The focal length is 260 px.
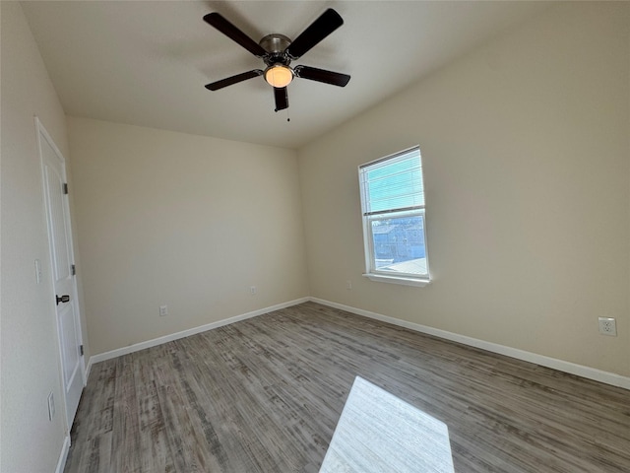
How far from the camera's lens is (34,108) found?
1.71 meters

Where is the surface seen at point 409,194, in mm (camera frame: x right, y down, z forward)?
(1088, -479, 3020)

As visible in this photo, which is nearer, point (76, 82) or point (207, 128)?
point (76, 82)

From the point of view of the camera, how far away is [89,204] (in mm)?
2914

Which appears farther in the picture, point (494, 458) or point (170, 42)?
point (170, 42)

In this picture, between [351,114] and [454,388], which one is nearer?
[454,388]

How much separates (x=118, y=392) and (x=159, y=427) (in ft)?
2.58

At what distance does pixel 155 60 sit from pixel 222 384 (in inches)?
108

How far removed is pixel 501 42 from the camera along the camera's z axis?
2164 mm

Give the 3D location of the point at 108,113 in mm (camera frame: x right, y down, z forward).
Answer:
(-2250, -1337, 2877)

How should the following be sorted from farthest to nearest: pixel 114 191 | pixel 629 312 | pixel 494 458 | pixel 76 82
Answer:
pixel 114 191 > pixel 76 82 > pixel 629 312 > pixel 494 458

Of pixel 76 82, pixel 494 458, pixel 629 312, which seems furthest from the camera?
pixel 76 82

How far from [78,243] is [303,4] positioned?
3099 mm

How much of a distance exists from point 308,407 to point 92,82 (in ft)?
10.6

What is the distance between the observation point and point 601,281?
185cm

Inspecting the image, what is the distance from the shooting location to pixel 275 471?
1398mm

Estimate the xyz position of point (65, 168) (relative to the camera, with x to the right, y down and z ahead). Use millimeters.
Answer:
(-2397, -657, 2533)

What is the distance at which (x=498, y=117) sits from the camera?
7.37 ft

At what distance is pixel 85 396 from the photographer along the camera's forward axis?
7.39 ft

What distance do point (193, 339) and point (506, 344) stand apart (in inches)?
134

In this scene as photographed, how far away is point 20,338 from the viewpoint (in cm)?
118

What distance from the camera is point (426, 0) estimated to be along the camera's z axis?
1756 millimetres

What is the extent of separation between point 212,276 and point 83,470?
7.70ft
